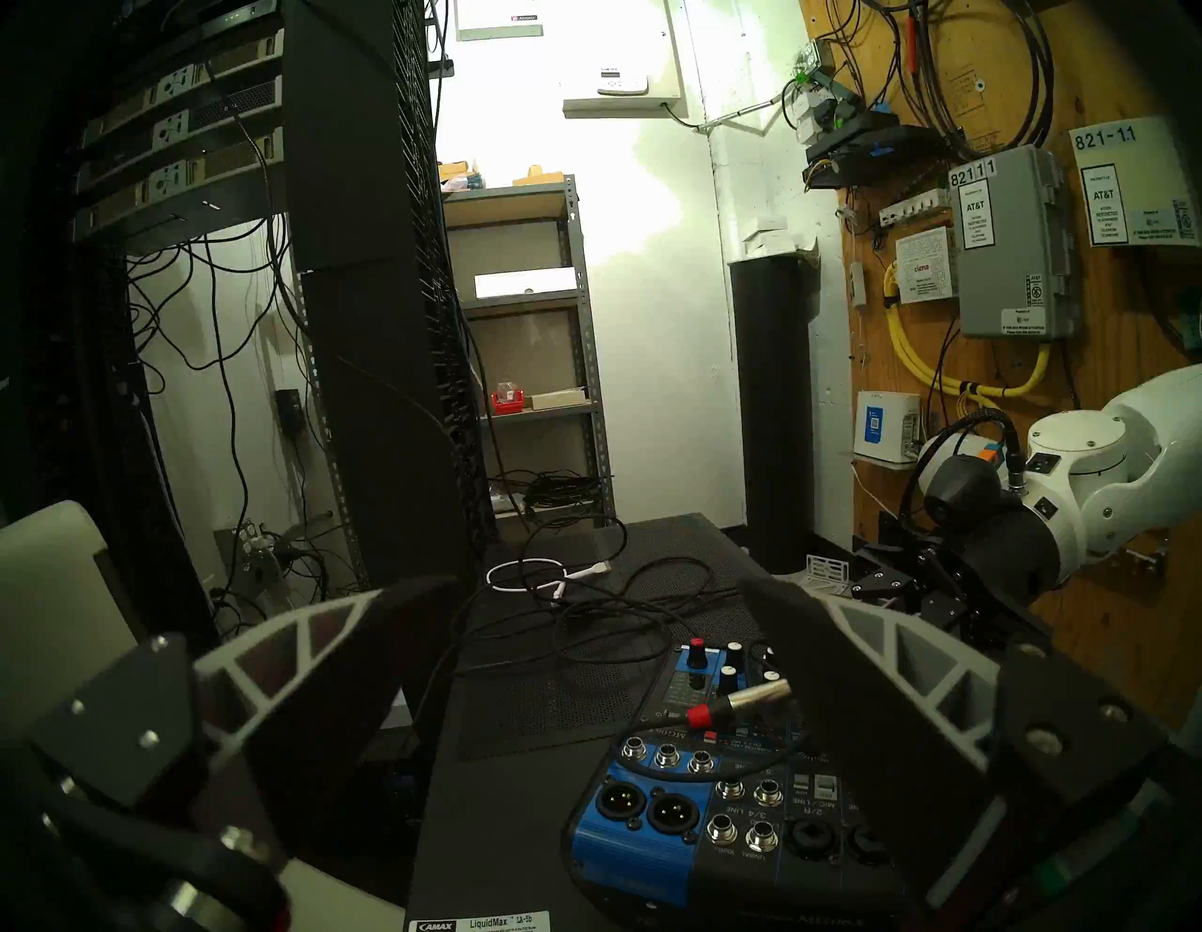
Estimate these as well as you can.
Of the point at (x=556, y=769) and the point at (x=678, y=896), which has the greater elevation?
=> The point at (x=678, y=896) is higher.
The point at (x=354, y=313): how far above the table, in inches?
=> Its height is 13.1in.
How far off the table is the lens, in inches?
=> The camera is at 9.7in.
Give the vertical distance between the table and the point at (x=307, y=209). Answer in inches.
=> Its height is 18.0in.
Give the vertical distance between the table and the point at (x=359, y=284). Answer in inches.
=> It's 14.3in up.
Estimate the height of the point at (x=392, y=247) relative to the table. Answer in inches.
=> Its height is 15.8in.
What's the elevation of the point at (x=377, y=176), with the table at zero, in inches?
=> Its height is 19.1in.
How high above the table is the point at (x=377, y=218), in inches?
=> Its height is 17.1in.
